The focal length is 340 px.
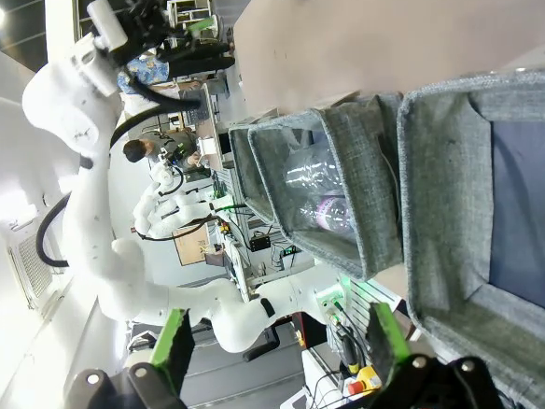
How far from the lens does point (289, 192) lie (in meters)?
0.644

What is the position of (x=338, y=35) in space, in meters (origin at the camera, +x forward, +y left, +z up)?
(0.451, -0.097, 0.251)

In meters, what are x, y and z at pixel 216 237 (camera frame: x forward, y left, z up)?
(2.931, 0.499, -0.291)

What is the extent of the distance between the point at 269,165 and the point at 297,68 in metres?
0.198

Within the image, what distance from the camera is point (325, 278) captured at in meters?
0.963

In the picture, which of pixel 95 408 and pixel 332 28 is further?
pixel 332 28

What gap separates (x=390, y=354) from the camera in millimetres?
101

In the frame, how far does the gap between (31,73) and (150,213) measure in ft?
8.692

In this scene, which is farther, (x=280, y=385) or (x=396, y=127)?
(x=280, y=385)

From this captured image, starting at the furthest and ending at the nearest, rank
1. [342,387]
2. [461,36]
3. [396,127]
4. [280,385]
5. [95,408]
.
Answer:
[280,385]
[342,387]
[396,127]
[461,36]
[95,408]

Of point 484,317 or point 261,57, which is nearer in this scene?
point 484,317

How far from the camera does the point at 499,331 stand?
25.2cm

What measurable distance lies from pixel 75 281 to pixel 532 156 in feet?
13.540

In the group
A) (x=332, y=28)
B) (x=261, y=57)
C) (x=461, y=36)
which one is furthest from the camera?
(x=261, y=57)

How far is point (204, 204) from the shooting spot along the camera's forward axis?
7.761 feet

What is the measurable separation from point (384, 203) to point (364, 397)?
496mm

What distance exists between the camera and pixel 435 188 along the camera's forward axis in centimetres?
29.2

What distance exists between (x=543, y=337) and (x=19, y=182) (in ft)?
11.670

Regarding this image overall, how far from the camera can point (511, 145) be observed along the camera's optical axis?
234mm

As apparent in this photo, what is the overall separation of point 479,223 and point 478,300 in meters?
0.083

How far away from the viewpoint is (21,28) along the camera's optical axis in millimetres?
3953

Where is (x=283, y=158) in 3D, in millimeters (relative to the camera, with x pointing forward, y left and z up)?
(635, -20, 88)

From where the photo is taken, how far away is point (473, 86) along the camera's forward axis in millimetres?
181
